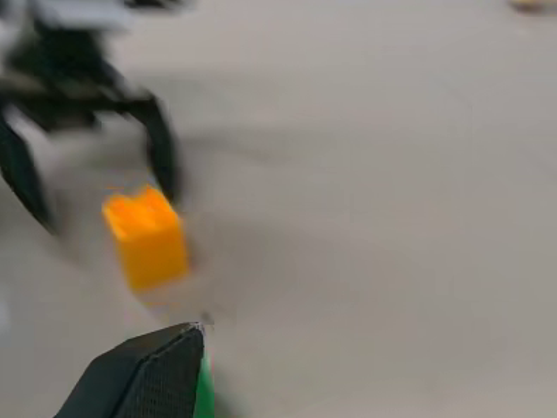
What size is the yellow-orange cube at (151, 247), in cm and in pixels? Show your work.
Real size ≈ 4.5 cm
Endpoints: (134, 197), (164, 282)
Apparent size = √((164 - 134)² + (282 - 197)²) = 90 px
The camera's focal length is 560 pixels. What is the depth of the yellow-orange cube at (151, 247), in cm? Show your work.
Depth = focal length × real size / apparent size = 560 × 4.5 / 90 = 28.0 cm
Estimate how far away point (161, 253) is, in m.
0.275
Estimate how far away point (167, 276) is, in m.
0.286
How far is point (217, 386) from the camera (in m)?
0.242
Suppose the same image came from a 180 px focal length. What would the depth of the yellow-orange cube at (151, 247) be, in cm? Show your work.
Depth = focal length × real size / apparent size = 180 × 4.5 / 90 = 9.0 cm
